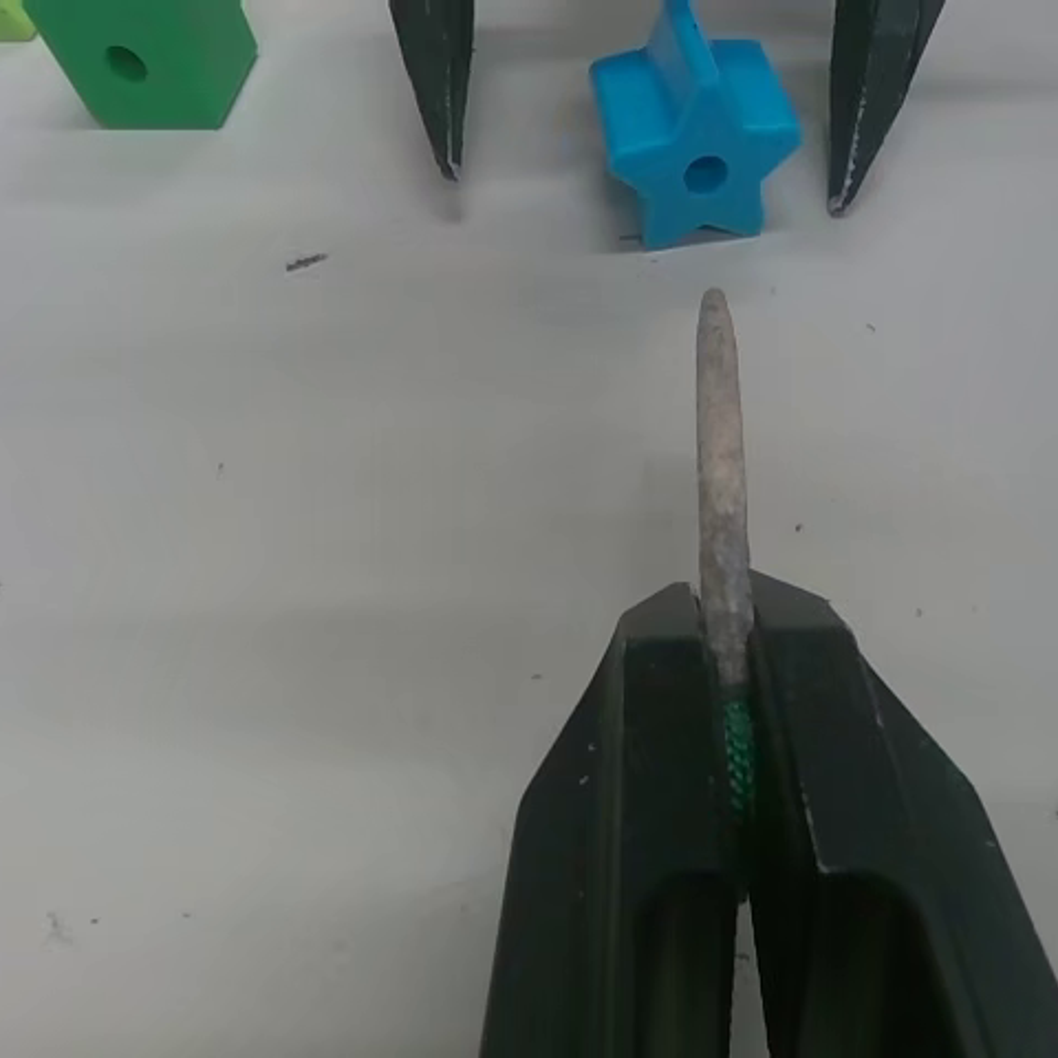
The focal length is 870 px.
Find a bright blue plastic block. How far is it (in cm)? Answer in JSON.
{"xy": [697, 111], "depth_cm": 14.0}
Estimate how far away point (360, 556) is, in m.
0.129
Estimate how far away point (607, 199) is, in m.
0.170
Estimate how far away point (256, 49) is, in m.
0.209
